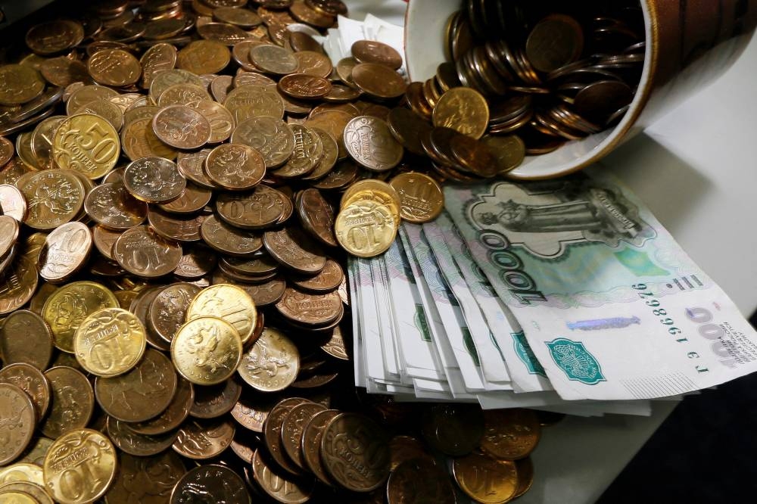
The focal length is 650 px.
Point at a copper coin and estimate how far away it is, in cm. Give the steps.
Position in the image: (138, 389)
Edges: (102, 408), (175, 371)
Apparent span = √((175 − 102)² + (408 − 371)²) = 82 px
Physical span ≈ 1.9 cm
Distance from the camera = focal length × physical span / apparent span = 650 × 1.9 / 82 = 15.1 cm
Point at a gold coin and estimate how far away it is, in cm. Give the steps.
Position in the image: (74, 309)
Edges: (51, 330), (101, 285)
Apparent span = √((101 − 51)² + (330 − 285)²) = 67 px
Physical span ≈ 1.7 cm
Distance from the camera = focal length × physical span / apparent span = 650 × 1.7 / 67 = 16.5 cm
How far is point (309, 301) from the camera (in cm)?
16.6
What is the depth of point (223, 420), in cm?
15.9
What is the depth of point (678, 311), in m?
0.167
